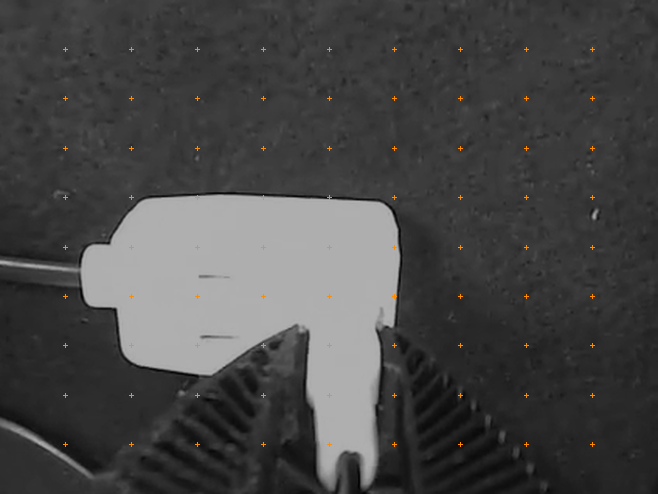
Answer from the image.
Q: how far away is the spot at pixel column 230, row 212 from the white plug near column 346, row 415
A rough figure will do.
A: approximately 4 cm
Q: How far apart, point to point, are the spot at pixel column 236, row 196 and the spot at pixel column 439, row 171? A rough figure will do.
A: approximately 4 cm
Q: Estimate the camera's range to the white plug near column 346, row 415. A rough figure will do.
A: approximately 11 cm
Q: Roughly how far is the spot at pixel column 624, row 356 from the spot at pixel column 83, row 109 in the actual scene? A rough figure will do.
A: approximately 11 cm
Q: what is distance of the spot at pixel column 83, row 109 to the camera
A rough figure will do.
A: approximately 12 cm
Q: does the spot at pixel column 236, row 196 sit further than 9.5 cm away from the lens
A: yes
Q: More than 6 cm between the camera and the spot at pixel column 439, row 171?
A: yes
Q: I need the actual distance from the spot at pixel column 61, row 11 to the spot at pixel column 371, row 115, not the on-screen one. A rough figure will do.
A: approximately 5 cm
